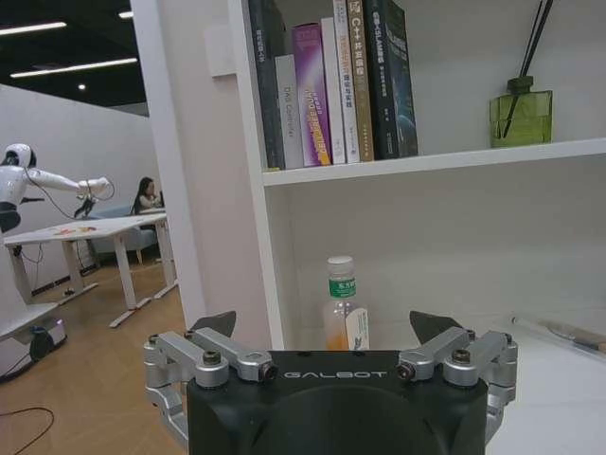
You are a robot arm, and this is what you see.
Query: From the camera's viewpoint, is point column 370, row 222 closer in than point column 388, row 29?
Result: no
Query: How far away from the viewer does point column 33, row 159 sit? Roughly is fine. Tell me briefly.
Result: It's 262 centimeters away.
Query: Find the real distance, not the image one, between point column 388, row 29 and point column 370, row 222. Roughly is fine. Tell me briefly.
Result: Roughly 34 centimeters in a straight line.
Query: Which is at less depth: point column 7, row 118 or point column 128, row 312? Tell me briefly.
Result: The nearer one is point column 128, row 312.
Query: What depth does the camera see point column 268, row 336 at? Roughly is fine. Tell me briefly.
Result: Its depth is about 80 centimeters.
